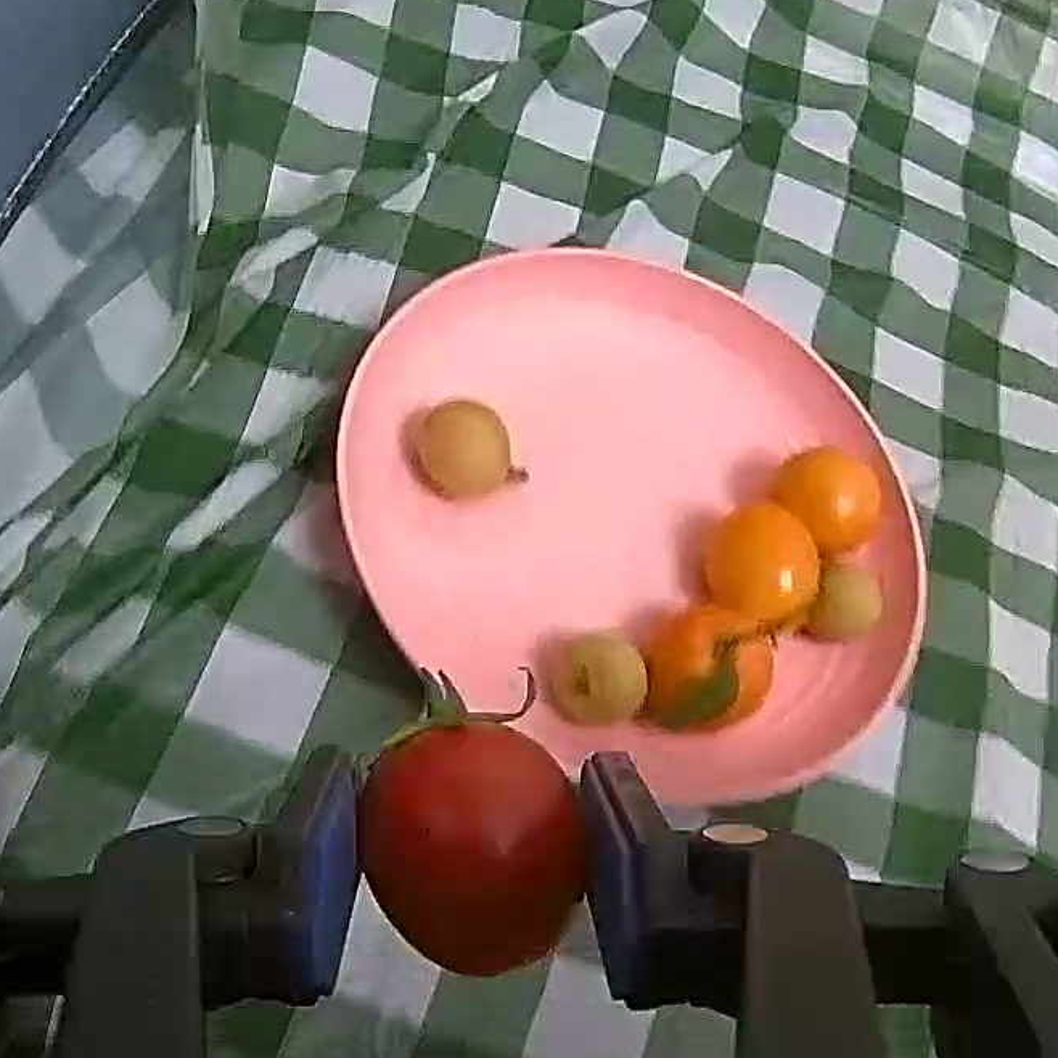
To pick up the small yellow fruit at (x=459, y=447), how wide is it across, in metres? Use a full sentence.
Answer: The breadth of the small yellow fruit at (x=459, y=447) is about 0.031 m.
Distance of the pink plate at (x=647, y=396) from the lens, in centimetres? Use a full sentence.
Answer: The pink plate at (x=647, y=396) sits 41.4 cm from the camera.
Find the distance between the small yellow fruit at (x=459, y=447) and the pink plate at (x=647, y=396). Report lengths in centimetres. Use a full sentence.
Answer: The straight-line distance between the small yellow fruit at (x=459, y=447) and the pink plate at (x=647, y=396) is 8.4 cm.
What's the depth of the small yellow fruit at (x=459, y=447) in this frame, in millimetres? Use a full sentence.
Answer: The depth of the small yellow fruit at (x=459, y=447) is 365 mm.
